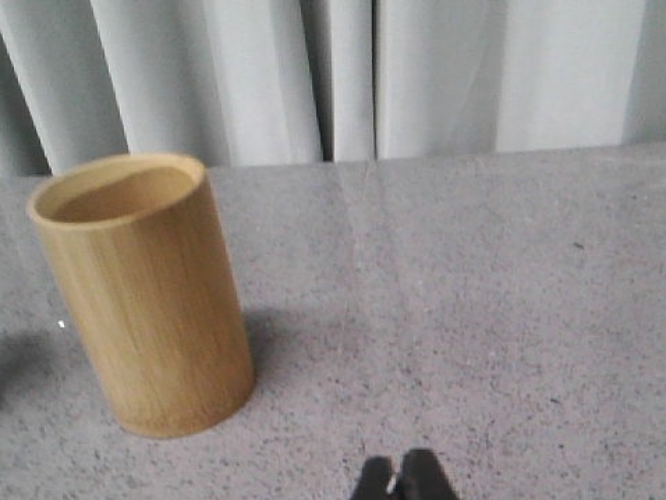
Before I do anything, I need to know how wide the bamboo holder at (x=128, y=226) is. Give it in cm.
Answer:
It measures about 7.7 centimetres.
